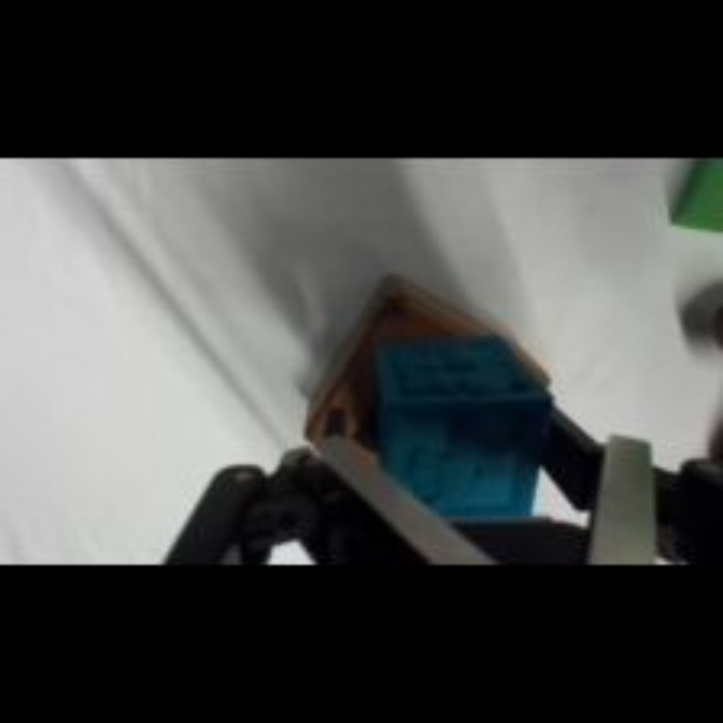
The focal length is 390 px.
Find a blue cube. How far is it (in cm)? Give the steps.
Pixel: (463, 424)
Edge pixels: (382, 427), (547, 427)
Apparent span = 547 - 382 = 165 px
Real span: about 5.4 cm
Depth = focal length * real span / apparent span = 390 * 5.4 / 165 = 12.8 cm
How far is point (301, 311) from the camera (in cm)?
20.2
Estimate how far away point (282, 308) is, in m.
0.20
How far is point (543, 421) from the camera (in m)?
0.13
